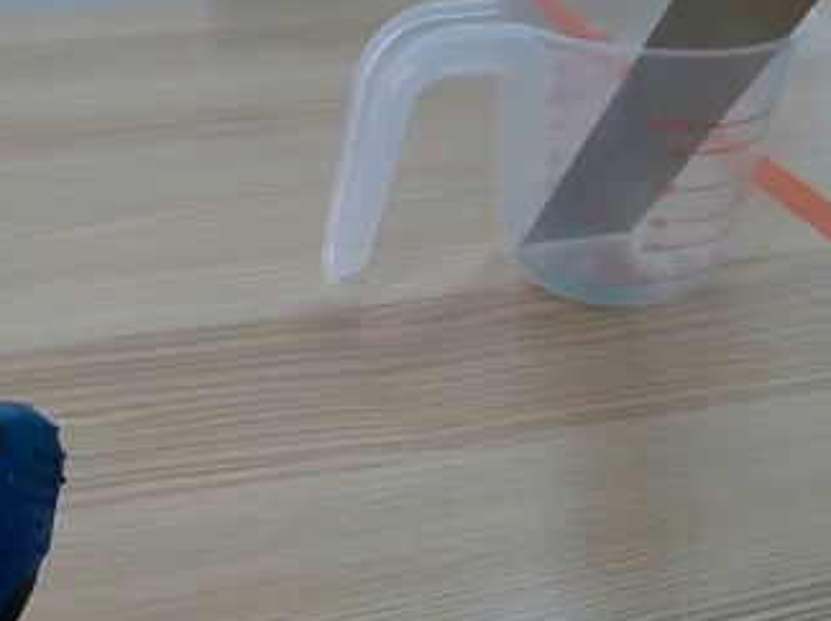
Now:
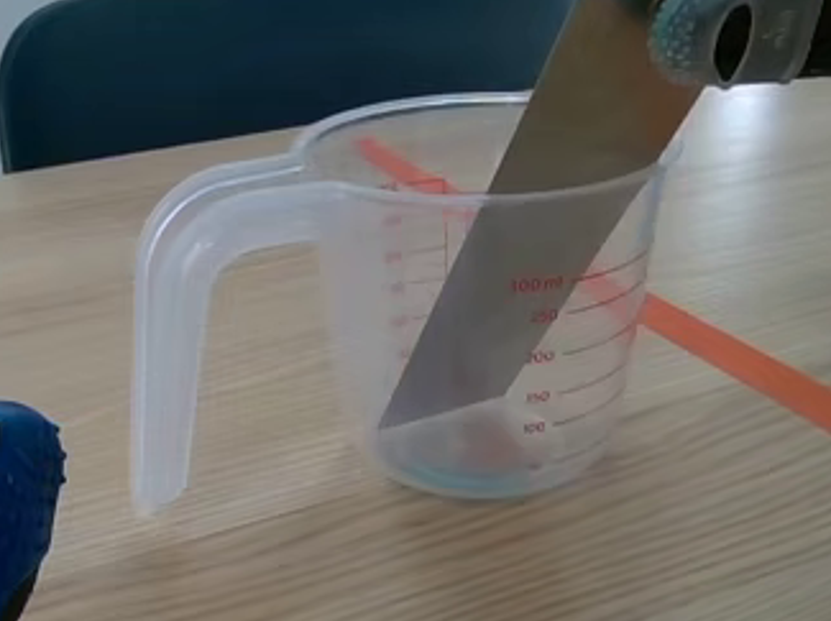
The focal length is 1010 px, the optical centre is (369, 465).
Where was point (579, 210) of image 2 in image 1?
[717, 70]
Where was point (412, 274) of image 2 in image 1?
[574, 108]
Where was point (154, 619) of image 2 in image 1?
[334, 355]
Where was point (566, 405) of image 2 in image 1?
[680, 234]
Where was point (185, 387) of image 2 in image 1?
[379, 180]
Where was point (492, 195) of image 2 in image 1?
[647, 48]
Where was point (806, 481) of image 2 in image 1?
out of view
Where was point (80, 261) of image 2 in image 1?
[276, 81]
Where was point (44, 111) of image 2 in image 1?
out of view
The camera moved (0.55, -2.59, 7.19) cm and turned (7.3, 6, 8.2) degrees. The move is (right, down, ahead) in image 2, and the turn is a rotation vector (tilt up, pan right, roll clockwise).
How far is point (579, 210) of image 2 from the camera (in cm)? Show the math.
Same point in image 1: (717, 70)
Lens distortion: small
With the camera's turn undone = (717, 70) rotated by (-7.3, -6, -8.2) degrees = (544, 185)
Parallax in x = 544 − 579 = -35 px
Pixels from centre = 544 − 369 = 175 px
Depth = (focal length × move right − pixels from centre × move ahead) ÷ parallax = (1010 × 0.55 − 175 × 7.19) ÷ (-35) = (555.5 − 1258.25) ÷ (-35) = -702.75 ÷ (-35) = 20.1 cm
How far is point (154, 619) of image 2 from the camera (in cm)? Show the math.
Same point in image 1: (334, 355)
Lens distortion: small
With the camera's turn undone = (334, 355) rotated by (-7.3, -6, -8.2) degrees = (222, 497)
Parallax in y = 497 − 619 = -122 px
Pixels from centre = 497 − 465 = 32 px
Depth = (focal length × move down − pixels from centre × move ahead) ÷ parallax = (1010 × (-2.59) − 32 × 7.19) ÷ (-122) = (-2615.9 − 230.08) ÷ (-122) = -2845.98 ÷ (-122) = 23.3 cm
